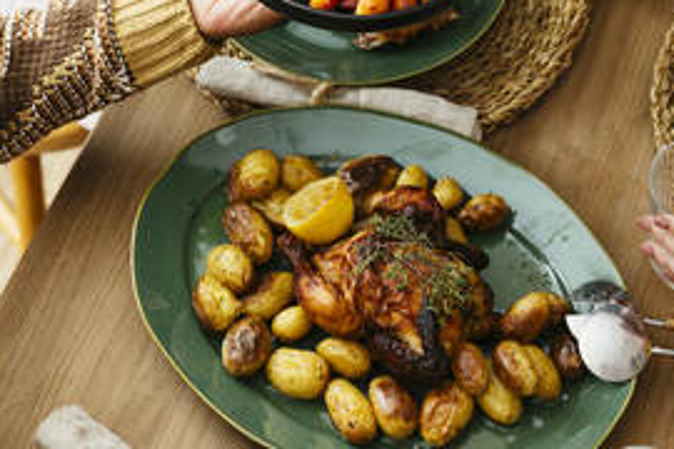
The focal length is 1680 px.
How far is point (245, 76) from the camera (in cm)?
135.0
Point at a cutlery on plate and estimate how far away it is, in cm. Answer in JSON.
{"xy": [635, 347], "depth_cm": 122.8}
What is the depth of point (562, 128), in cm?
138.0
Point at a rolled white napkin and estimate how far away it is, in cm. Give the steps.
Pixel: (310, 93)
Opposite edges: (198, 73), (478, 118)
Size in the image = √((478 − 198)² + (118 − 73)²) = 284 px
Actual size ≈ 22.8 cm
Depth = focal length × actual size / size in the image = 1680 × 22.8 / 284 = 134.9 cm
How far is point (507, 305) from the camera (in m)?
1.275
